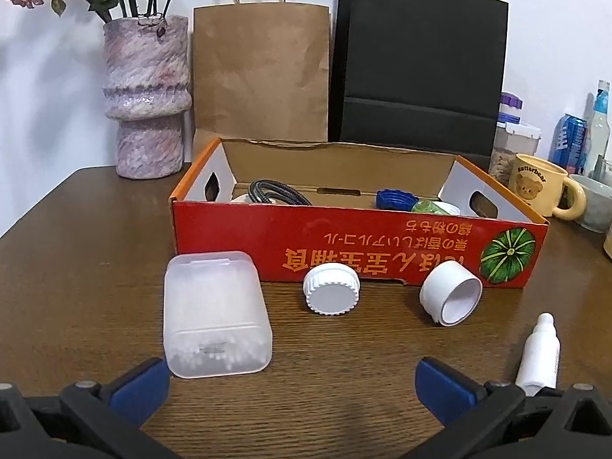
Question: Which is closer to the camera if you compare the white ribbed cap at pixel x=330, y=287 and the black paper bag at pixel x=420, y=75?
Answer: the white ribbed cap

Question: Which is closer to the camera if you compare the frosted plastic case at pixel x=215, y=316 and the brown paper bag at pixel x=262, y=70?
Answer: the frosted plastic case

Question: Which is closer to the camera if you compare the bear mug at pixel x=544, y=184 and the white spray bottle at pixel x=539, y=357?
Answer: the white spray bottle

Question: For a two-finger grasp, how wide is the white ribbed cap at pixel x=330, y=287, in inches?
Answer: approximately 1.6 in

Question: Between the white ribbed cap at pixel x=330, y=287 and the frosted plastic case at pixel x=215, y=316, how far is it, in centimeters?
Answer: approximately 8.5 cm

